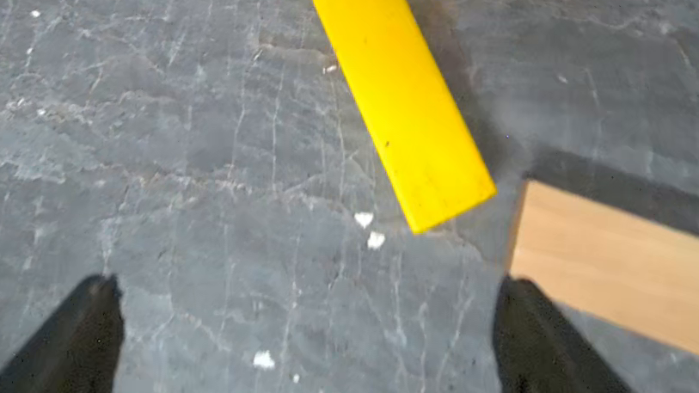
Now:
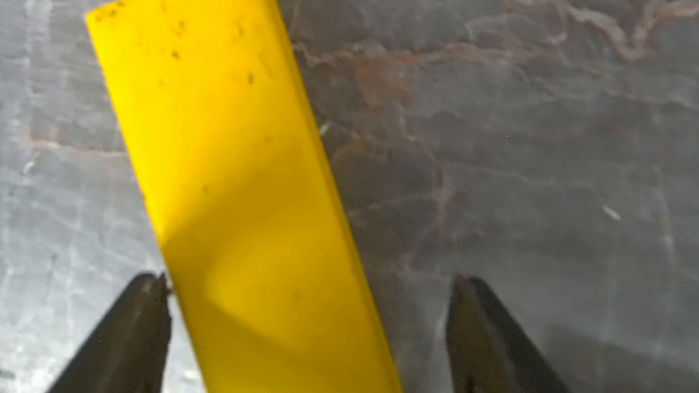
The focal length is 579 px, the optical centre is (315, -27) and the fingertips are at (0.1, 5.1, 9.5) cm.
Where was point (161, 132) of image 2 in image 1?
[336, 12]
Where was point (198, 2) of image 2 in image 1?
out of view
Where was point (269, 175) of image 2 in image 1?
[394, 32]
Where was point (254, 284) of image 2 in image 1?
[393, 86]
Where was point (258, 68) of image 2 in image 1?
out of view
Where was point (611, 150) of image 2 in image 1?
[559, 46]
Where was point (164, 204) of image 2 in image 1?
[341, 46]
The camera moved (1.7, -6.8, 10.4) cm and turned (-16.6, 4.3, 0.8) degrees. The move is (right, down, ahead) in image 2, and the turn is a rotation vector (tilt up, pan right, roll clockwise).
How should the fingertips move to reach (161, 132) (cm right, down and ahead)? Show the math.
Same point in image 1: (336, 12)
Lens distortion: small
Without the rotation = (336, 12) rotated by (16.6, -4.3, -0.8) degrees = (292, -158)
Disparity in y = -158 − 132 = -290 px
Pixels from centre = -158 − (-27) = -131 px
Depth = (focal length × move down − pixels from centre × move ahead) ÷ disparity = (579 × (-6.8) − (-131) × 10.4) ÷ (-290) = (-3937.2 − (-1362.4)) ÷ (-290) = -2574.8 ÷ (-290) = 8.9 cm
Right of the camera = (x − centre x) × depth ÷ focal length = (161 − 315) × 8.9 ÷ 579 = -2.4 cm
Down from the camera = (y − centre y) × depth ÷ focal length = (132 − (-27)) × 8.9 ÷ 579 = 2.4 cm
From the fingertips = (right, down, depth) − fingertips = (-2.4, 2.4, 8.9) − (0.1, 5.1, 9.5) = (-2.5, -2.7, -0.6) cm
Between the fingers? no
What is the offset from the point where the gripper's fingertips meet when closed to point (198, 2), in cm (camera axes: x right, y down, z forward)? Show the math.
Same point in image 1: out of view, so can't triangulate
Estimated depth ≈ 9.2 cm
Right of the camera = (x − centre x) × depth ÷ focal length = (198 − 315) × 9.2 ÷ 579 = -1.9 cm
Down from the camera = (y − centre y) × depth ÷ focal length = (2 − (-27)) × 9.2 ÷ 579 = 0.5 cm
From the fingertips = (right, down, depth) − fingertips = (-1.9, 0.5, 9.2) − (0.1, 5.1, 9.5) = (-2.0, -4.6, -0.3) cm
Between the fingers? no
